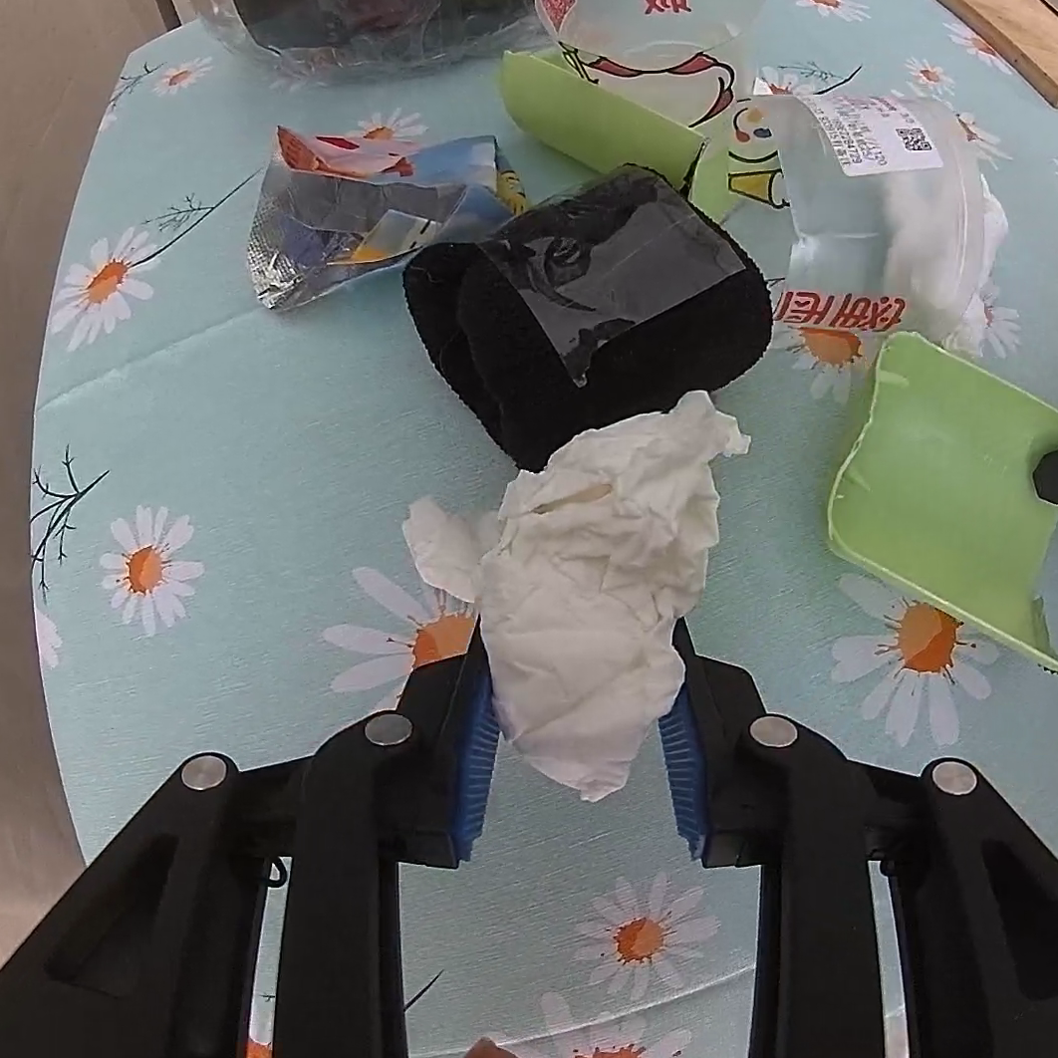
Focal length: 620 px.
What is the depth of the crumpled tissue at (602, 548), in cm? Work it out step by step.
Physical size ≈ 4.6 cm
Opposite edges: (560, 449), (669, 708)
Apparent size = √((669 - 560)² + (708 - 449)²) = 281 px
Depth = focal length × physical size / apparent size = 620 × 4.6 / 281 = 10.1 cm
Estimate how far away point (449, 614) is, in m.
0.152
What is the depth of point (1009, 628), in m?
0.139
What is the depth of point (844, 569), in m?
0.159
